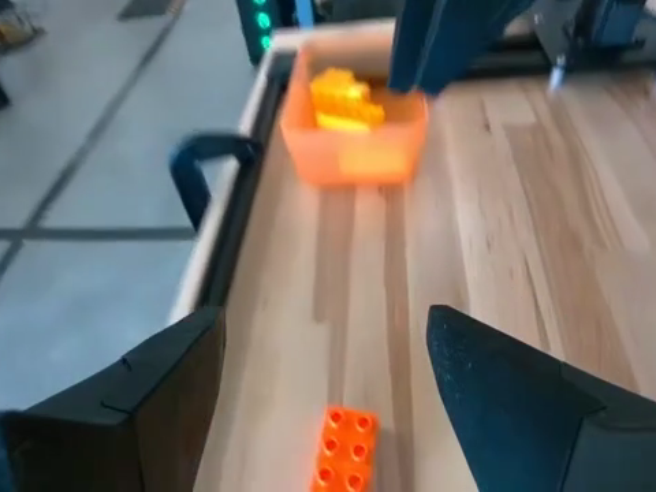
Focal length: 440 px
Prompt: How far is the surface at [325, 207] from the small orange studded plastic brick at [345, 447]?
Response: 0.220 m

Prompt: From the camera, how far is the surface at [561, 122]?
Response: 0.458 m

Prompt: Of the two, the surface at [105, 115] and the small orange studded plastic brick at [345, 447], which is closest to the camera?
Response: the small orange studded plastic brick at [345, 447]

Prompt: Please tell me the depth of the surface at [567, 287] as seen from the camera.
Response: 0.331 m

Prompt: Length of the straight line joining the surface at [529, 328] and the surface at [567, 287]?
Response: 0.048 m

